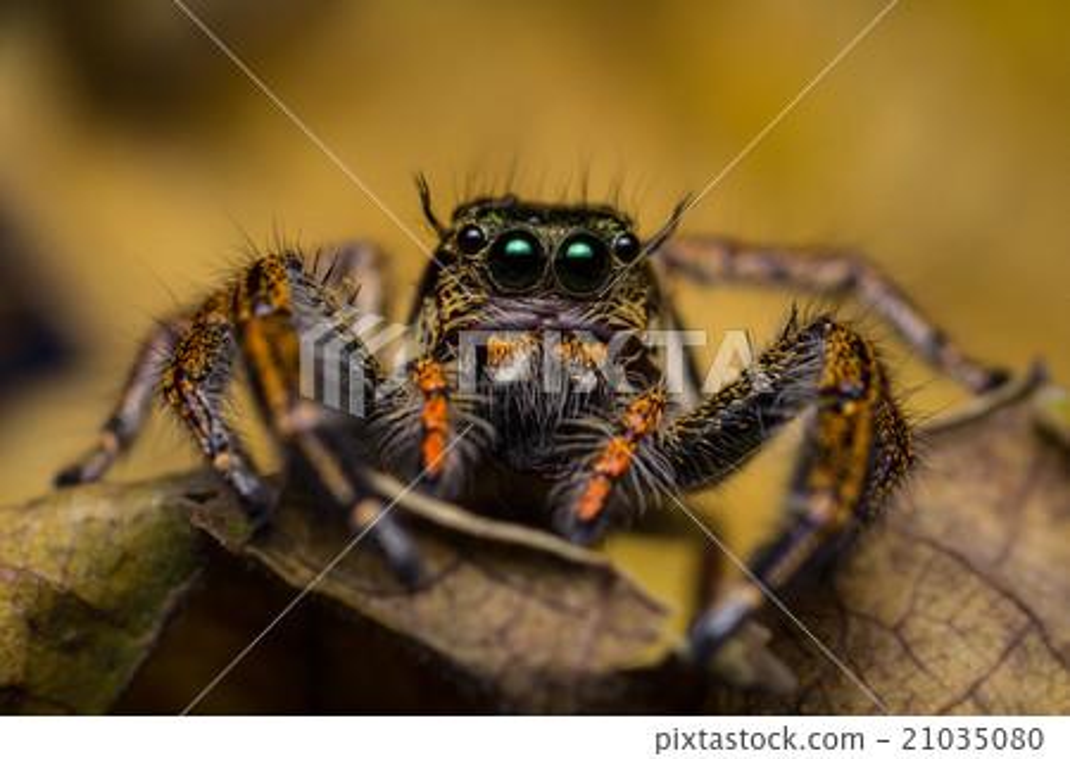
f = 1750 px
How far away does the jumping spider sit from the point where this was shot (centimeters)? approximately 4 cm
